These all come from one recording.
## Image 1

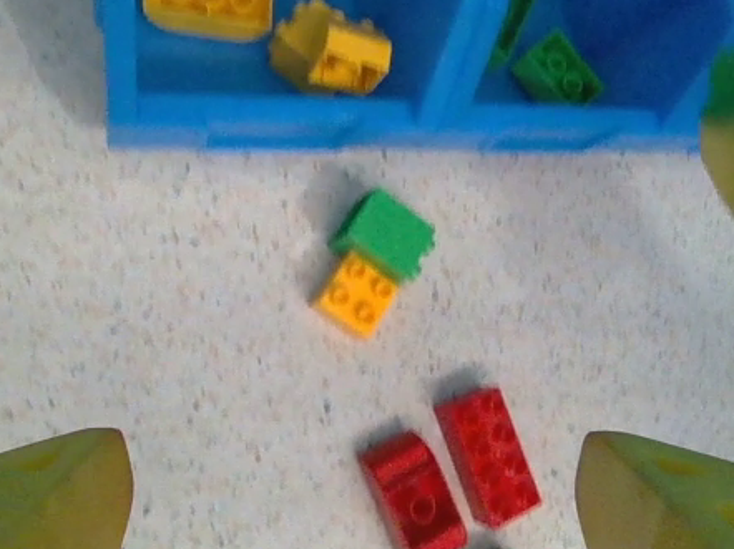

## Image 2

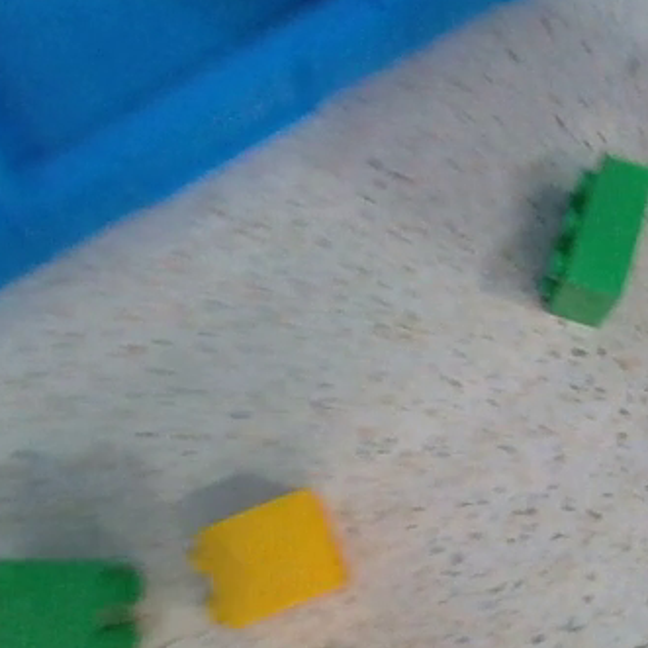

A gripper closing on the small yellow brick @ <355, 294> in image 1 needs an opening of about 33 millimetres.
